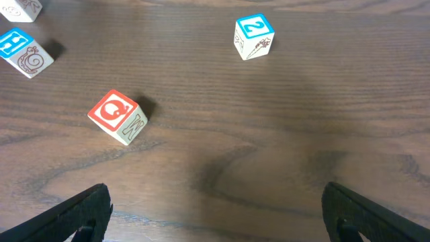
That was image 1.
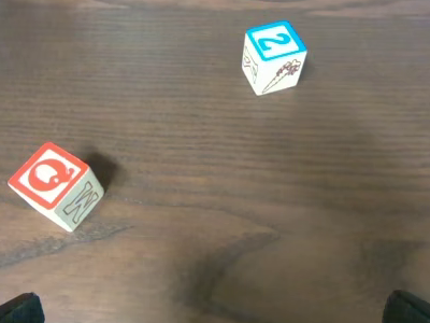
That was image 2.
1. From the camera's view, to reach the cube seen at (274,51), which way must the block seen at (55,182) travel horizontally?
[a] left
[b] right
b
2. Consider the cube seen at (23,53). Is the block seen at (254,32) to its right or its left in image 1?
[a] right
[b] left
a
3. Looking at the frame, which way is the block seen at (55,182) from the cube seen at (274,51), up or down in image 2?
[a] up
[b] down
b
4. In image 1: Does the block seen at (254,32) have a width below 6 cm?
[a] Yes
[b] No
a
